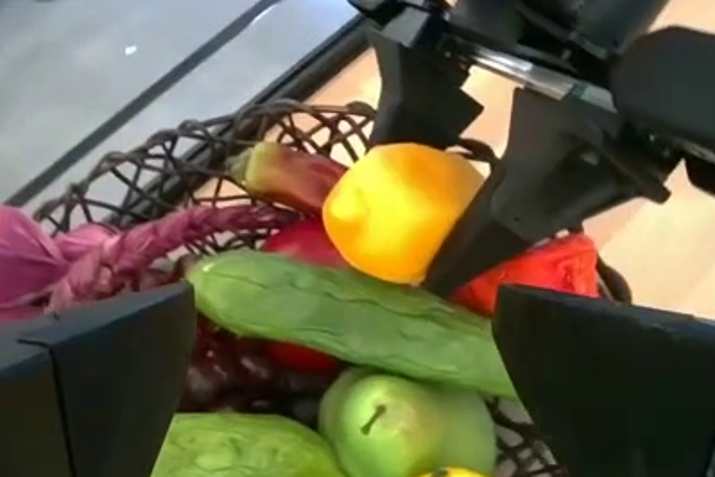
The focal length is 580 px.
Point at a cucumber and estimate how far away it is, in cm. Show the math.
Location: (346, 318)
Endpoints: (346, 361), (367, 277)
Span in pixels = sqrt((367 - 346)**2 + (361 - 277)**2) = 87 px
Actual span ~ 3.4 cm
Depth = focal length * actual span / span in pixels = 580 * 3.4 / 87 = 22.7 cm
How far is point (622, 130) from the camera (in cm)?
16.2
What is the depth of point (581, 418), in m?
0.083
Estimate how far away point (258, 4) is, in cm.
188.2
